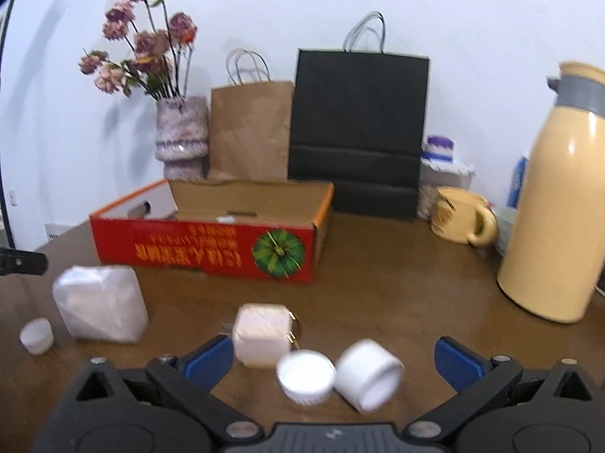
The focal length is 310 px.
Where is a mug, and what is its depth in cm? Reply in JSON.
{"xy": [461, 214], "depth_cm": 49.3}
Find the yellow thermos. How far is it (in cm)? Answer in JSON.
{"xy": [568, 197], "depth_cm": 26.0}
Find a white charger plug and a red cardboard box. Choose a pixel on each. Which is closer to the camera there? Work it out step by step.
White charger plug: pixel (263, 333), depth ~ 22.5 cm
Red cardboard box: pixel (204, 247), depth ~ 33.9 cm
Compare the depths: 22.5 < 33.9
Closer: white charger plug
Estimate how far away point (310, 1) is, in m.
0.510
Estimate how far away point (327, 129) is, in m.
0.548
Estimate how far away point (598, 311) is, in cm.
32.9
